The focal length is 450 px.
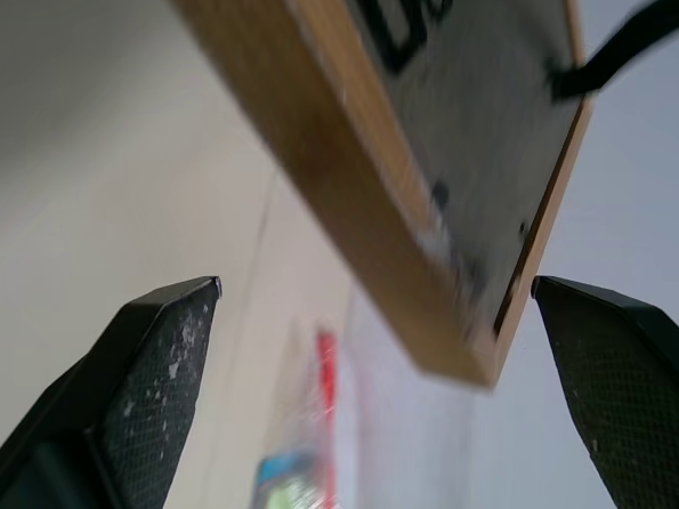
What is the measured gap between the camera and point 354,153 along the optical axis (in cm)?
8.0

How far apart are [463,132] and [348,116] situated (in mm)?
51

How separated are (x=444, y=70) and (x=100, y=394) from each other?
9.7 centimetres

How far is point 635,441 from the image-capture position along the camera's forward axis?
7.0cm

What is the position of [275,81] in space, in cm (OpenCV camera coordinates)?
(-1.1, -2.9, 7.6)

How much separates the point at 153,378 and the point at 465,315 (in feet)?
0.222

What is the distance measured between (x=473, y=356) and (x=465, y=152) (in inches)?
2.01

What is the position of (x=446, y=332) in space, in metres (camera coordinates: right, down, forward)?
(0.025, 0.018, 0.106)

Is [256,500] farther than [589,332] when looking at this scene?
Yes

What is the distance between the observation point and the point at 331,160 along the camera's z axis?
0.275ft

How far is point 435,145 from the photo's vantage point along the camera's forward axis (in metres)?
0.100

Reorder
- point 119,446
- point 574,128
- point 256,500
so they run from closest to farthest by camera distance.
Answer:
point 119,446 < point 574,128 < point 256,500

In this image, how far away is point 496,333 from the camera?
11.6 cm

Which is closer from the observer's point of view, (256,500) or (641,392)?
(641,392)

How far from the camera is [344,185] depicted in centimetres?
8.7

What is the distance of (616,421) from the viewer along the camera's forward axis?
0.074 m

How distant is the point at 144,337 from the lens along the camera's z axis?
6.6cm

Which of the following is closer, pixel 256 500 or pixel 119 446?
pixel 119 446

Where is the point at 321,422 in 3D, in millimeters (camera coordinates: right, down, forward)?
(-18, 165, 438)

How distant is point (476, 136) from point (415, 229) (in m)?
0.047

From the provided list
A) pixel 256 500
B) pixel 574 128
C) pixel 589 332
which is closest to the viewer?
pixel 589 332

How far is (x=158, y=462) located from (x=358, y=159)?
0.060m

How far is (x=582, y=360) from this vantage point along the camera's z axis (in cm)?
8.5
